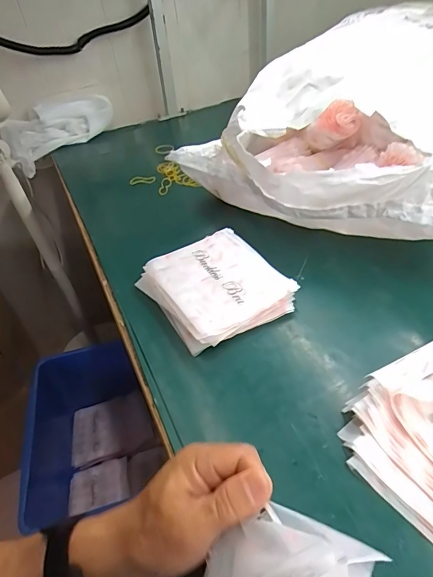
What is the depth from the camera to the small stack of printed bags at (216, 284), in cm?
57.7
